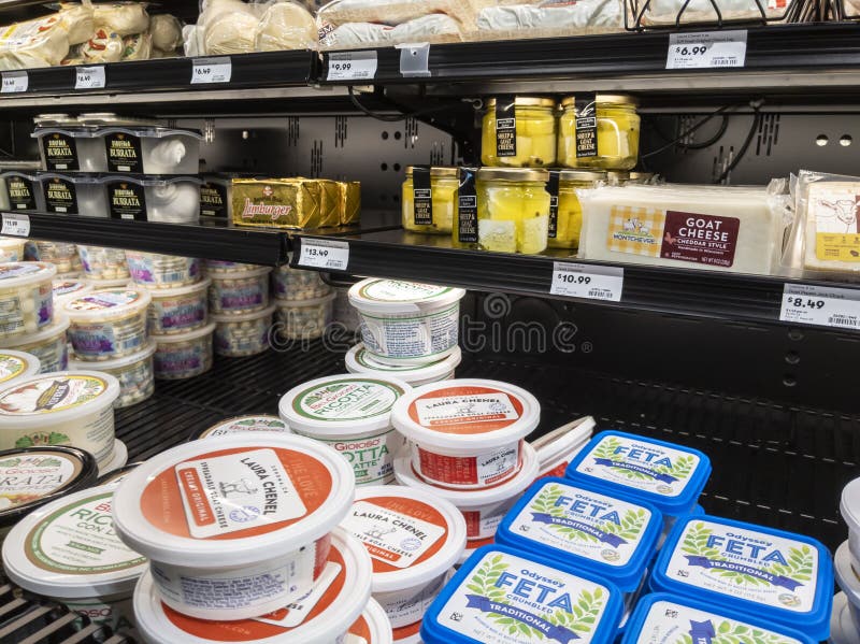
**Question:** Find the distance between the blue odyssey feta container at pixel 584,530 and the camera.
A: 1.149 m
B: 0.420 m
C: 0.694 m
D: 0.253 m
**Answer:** C

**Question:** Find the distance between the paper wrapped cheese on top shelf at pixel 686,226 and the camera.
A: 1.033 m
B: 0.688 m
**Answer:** B

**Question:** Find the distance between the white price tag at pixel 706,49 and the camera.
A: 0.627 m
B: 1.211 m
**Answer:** A

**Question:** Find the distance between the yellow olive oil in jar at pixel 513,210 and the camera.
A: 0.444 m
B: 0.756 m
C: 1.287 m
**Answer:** B

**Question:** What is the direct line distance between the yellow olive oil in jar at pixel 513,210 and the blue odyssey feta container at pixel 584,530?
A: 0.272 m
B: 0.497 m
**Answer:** A

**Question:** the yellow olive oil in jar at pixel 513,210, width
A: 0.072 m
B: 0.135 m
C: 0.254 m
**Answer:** A

